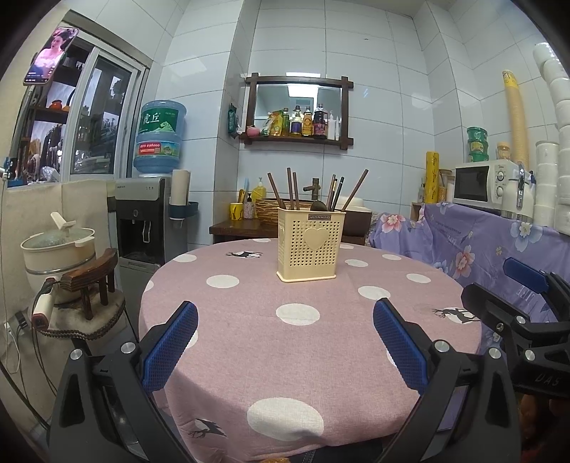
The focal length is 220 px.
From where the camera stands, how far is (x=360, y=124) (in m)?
1.323

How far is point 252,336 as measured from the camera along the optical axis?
27.4 cm

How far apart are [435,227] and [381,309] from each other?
1289 mm

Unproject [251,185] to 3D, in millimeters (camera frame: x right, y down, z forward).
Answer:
(-235, -372, 1473)

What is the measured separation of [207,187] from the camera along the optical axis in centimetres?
110.0

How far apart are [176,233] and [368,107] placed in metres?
1.504

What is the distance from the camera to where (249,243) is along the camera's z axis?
77.8 centimetres

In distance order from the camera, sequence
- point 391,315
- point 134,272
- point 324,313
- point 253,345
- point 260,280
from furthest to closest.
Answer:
point 134,272 → point 260,280 → point 324,313 → point 253,345 → point 391,315

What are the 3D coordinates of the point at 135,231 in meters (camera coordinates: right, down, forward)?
(-0.753, -0.039, 0.908)

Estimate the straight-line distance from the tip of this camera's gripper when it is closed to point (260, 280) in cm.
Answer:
34.1

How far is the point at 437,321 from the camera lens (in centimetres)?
29.3

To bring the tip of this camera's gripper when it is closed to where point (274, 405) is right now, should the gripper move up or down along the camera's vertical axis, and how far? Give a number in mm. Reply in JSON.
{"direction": "down", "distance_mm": 122}

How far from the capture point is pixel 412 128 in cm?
128.4

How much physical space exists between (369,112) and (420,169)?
0.563m

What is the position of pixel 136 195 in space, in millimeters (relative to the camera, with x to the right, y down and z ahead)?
(-700, -203, 837)

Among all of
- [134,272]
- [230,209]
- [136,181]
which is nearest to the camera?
[136,181]

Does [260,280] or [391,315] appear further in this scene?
[260,280]

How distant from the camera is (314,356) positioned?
23.8cm

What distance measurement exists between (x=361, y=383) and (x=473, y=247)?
0.901 metres

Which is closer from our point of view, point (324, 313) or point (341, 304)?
point (324, 313)

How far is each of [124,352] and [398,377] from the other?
26.0 cm

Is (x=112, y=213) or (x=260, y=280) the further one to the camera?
(x=112, y=213)

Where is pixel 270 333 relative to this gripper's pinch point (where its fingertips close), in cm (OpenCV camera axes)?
(-2.0, 9.6, 15.2)

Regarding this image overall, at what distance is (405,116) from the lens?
1.268m

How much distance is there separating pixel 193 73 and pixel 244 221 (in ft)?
3.300

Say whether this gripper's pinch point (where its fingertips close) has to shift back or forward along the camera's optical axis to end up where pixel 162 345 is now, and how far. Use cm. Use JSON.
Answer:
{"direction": "back", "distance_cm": 6.1}

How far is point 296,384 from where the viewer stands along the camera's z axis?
0.630ft
